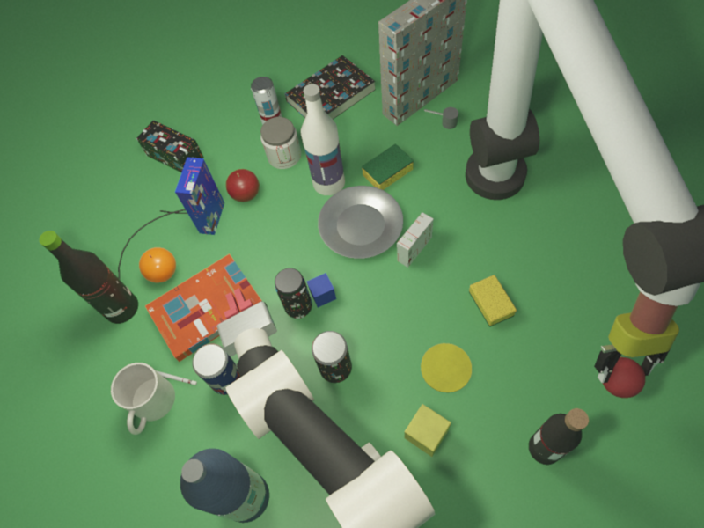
**is the point at (180, 341) closer than 800 millimeters to the camera
Reply YES or NO.**
NO

**is the box located at (200, 195) closer than 2000 millimeters to the camera
Reply YES or NO.**
YES

**is the bottle located at (223, 487) closer than 500 millimeters to the camera
Reply YES or NO.**
NO

